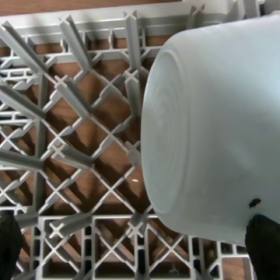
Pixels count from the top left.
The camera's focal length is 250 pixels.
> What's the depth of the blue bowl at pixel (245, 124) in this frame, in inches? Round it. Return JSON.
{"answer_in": 3}
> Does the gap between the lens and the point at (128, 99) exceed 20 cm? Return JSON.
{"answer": true}
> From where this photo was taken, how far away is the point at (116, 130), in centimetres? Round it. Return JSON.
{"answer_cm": 26}
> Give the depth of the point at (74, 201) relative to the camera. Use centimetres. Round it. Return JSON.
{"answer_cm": 25}
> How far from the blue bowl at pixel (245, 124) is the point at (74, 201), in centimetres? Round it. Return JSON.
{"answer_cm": 21}
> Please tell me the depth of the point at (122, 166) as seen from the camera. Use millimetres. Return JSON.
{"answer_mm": 262}
